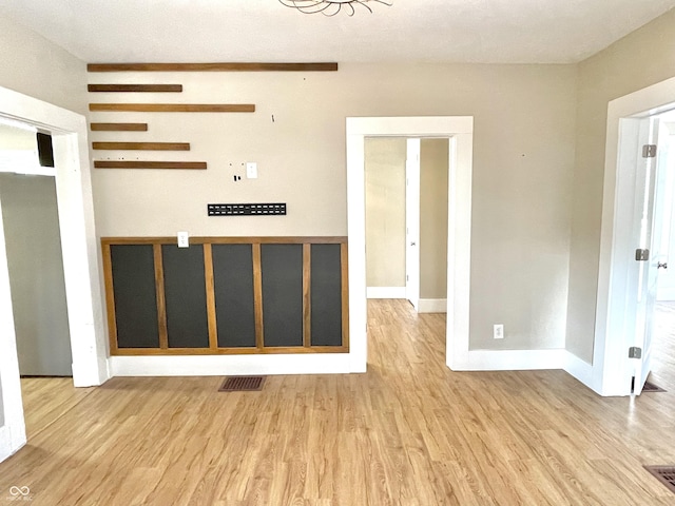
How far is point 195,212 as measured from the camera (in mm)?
3016

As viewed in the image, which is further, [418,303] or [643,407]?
[418,303]

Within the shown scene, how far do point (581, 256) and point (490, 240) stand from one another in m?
0.69

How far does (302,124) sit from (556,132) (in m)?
2.02

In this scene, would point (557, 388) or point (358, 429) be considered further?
point (557, 388)

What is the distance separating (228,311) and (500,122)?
268 centimetres

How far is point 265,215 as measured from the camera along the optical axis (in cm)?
301

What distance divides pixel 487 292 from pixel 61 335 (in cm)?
355

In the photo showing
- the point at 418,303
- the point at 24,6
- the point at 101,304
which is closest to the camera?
the point at 24,6

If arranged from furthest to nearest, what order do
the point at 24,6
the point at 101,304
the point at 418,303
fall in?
the point at 418,303 → the point at 101,304 → the point at 24,6

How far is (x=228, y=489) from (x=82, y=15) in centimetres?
274

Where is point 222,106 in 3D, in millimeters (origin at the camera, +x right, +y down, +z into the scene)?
(-898, -1136, 2900)

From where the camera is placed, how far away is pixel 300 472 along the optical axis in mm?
1971

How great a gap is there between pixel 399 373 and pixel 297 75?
8.34 ft

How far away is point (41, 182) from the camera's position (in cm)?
293

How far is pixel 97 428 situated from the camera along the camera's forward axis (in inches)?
94.4

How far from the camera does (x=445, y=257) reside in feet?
16.3

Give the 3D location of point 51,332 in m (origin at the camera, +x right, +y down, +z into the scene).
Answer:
(-2.37, 0.66, 3.08)

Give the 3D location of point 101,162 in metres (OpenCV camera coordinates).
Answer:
(-1.86, -0.71, 2.94)

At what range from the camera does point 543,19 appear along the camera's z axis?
7.33 feet

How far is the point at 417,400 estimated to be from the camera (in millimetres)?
2703

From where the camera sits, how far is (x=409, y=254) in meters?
5.41

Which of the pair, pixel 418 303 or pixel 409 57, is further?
pixel 418 303
